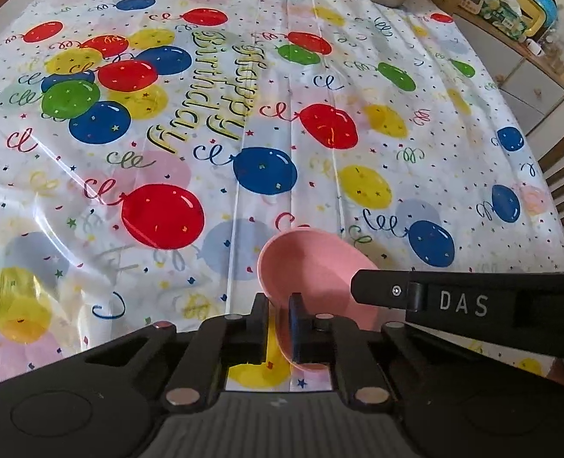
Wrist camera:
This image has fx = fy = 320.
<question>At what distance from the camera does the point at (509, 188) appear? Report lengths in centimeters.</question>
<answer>29.2 centimeters.</answer>
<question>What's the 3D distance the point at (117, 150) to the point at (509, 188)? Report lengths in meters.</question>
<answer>0.375 meters.</answer>
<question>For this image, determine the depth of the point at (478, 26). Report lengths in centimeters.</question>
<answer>55.3 centimeters.</answer>
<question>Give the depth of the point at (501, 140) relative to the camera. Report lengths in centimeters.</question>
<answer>33.9 centimeters.</answer>
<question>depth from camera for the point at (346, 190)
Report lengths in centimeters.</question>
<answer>22.7 centimeters.</answer>
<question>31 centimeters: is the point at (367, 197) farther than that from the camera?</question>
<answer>No.</answer>
